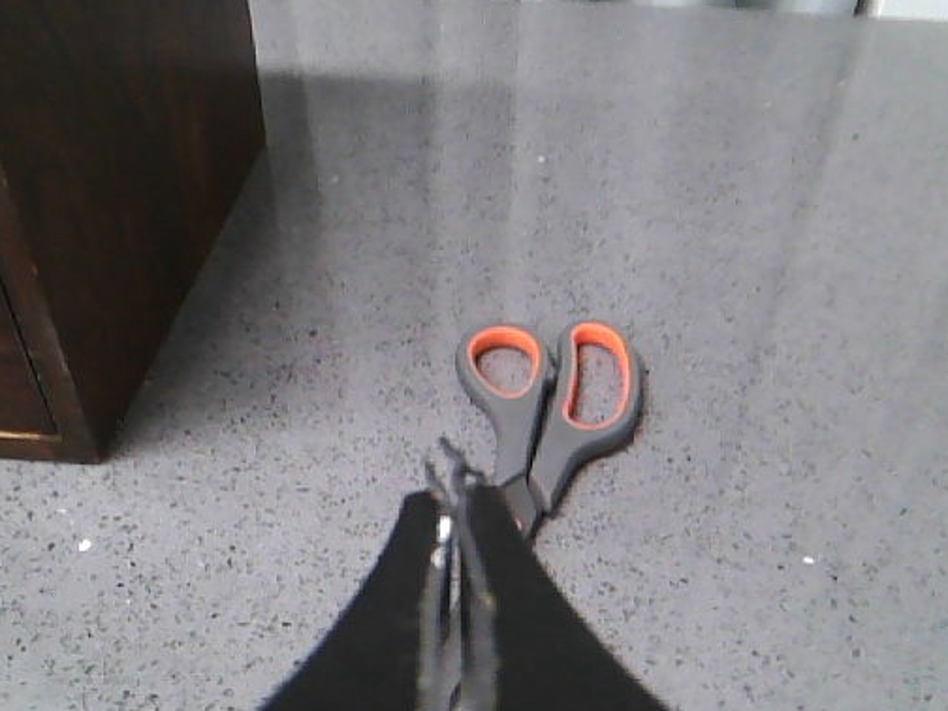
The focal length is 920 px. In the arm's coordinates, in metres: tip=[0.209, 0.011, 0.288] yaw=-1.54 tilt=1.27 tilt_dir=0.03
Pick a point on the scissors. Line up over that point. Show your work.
Scissors: pixel (544, 439)
Going straight down, the gripper lands: below the picture
Offset right in the picture ≈ 0.035 m
Offset up in the picture ≈ 0.174 m
Picture right, in the arm's axes = (cos(yaw), sin(yaw)) = (cos(-1.54), sin(-1.54)) = (0.031, -1.000)
Picture up, in the arm's axes = (-sin(yaw), cos(yaw)) = (1.000, 0.031)
Move = offset right * picture right + offset up * picture up = 0.035 * (0.031, -1.000) + 0.174 * (1.000, 0.031) = (0.175, -0.030) m
Goal = tip + move = (0.209, 0.011) + (0.175, -0.030) = (0.384, -0.019) m
Length of the move = sqrt(0.175^2 + (-0.030)^2) = 0.178 m
Lined up to begin with (within 0.02 m)? 0.178 >= 0.02, so no
